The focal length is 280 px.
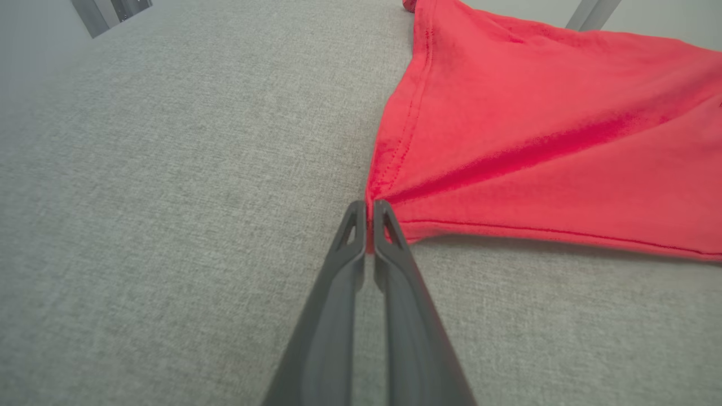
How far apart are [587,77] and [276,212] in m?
0.26

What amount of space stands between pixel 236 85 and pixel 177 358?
0.499 feet

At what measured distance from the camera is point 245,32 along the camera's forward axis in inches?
8.62

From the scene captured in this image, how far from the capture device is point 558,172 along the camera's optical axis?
14.7 centimetres

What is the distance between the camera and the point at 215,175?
133 mm

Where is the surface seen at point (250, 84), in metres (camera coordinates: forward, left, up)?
(0.177, 0.072, 0.069)

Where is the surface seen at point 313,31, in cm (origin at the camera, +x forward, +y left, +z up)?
(22.9, 4.1, 13.4)

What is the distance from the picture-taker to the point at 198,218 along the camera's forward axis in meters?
0.12

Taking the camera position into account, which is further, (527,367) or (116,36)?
(116,36)

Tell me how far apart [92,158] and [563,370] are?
0.23 m

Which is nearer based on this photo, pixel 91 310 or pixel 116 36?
pixel 91 310

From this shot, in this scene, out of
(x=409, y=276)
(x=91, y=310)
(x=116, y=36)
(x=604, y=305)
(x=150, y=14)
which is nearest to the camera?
(x=409, y=276)

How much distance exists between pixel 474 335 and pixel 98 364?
0.14 metres

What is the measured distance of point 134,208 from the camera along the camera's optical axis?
119 mm

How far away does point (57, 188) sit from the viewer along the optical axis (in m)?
0.12

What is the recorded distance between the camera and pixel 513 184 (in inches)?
5.60

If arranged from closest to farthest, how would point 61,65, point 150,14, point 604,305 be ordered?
point 604,305
point 61,65
point 150,14

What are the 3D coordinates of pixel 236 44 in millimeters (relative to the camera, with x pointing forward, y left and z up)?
(206, 96, 112)

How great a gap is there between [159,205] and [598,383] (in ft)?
0.65

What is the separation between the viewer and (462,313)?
0.11 m

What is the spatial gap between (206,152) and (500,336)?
160 millimetres

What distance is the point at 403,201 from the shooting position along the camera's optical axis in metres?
0.13

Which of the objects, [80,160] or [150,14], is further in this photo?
[150,14]
